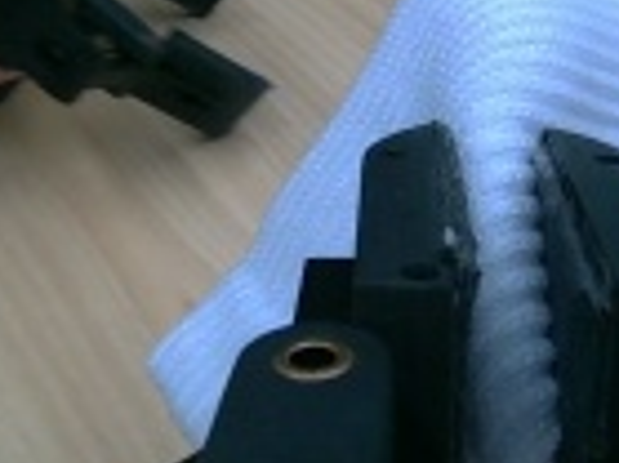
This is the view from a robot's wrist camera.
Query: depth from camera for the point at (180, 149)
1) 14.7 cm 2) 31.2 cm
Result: 2
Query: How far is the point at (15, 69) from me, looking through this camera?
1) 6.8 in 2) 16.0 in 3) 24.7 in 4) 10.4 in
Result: 4
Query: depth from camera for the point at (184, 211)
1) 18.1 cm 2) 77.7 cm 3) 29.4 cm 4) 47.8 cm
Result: 3
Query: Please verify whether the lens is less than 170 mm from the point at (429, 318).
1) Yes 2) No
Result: 1
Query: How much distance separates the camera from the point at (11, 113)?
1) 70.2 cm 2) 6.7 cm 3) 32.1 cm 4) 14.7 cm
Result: 3
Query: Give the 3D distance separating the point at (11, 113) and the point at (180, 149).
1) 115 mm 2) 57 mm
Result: 2
